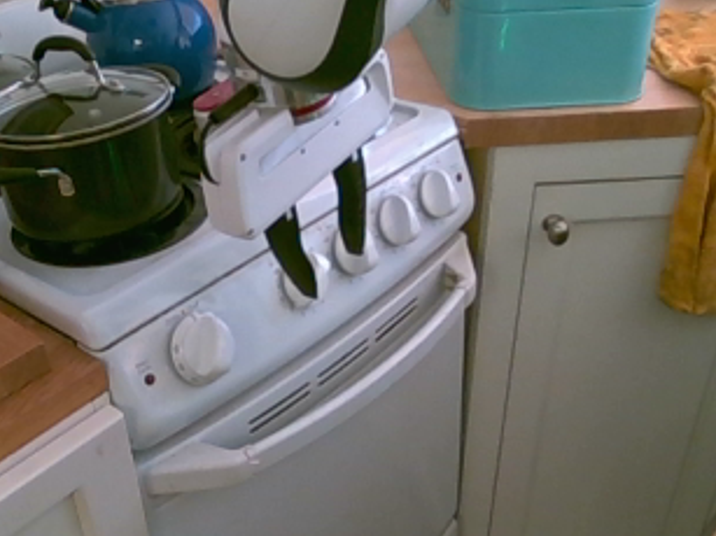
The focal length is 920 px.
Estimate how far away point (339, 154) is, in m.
0.722
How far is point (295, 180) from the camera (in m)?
0.688
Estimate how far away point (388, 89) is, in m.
0.745
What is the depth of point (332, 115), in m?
0.704
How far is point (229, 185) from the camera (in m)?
0.641
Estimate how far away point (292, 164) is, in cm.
68.1
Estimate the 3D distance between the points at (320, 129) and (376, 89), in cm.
7.4
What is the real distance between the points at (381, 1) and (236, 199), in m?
0.198
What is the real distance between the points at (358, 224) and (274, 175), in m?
0.140
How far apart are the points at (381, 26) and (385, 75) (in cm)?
23.5
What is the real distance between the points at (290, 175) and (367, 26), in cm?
20.4
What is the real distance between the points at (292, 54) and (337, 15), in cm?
3.4
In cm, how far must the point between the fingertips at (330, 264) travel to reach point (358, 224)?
4.1
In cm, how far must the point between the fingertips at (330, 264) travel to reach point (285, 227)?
9.1
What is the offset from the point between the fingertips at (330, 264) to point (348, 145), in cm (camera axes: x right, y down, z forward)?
1.0, -9.1, -5.6
